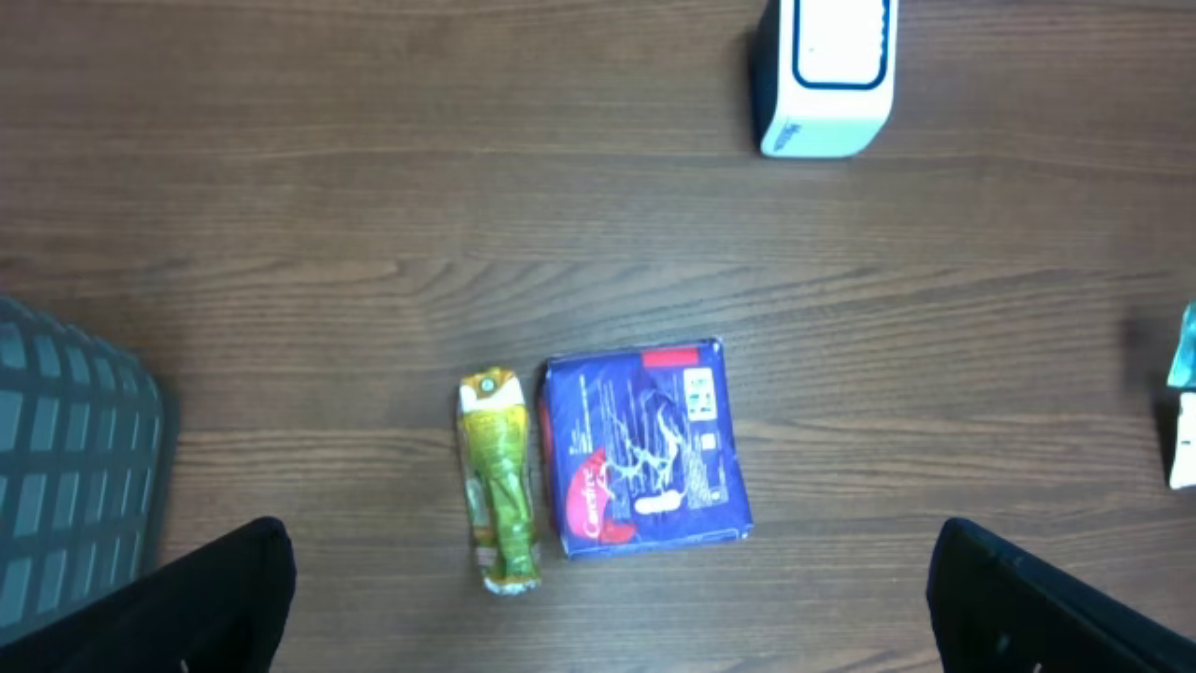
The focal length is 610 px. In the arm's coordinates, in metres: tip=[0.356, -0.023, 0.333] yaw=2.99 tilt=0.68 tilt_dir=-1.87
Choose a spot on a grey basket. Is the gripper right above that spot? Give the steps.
Grey basket: at (88, 419)
Going straight down, the gripper lands at: (541, 488)
Gap right in the image ≈ -0.239 m
Gap up in the image ≈ 0.035 m
Image right, in the arm's axes = (cos(yaw), sin(yaw)) = (cos(2.99), sin(2.99)) = (-0.989, 0.151)
Image up, in the arm's axes = (-sin(yaw), cos(yaw)) = (-0.151, -0.989)
Move = gap right · image right + gap up · image up = -0.239 · (-0.989, 0.151) + 0.035 · (-0.151, -0.989) = (0.231, -0.071) m
Target = tip + move = (0.356, -0.023) + (0.231, -0.071) = (0.587, -0.094) m
Distance to move = √(0.231² + (-0.071)²) = 0.242 m
Lined up (within 0.02 m)? 0.242 ≥ 0.02, so no
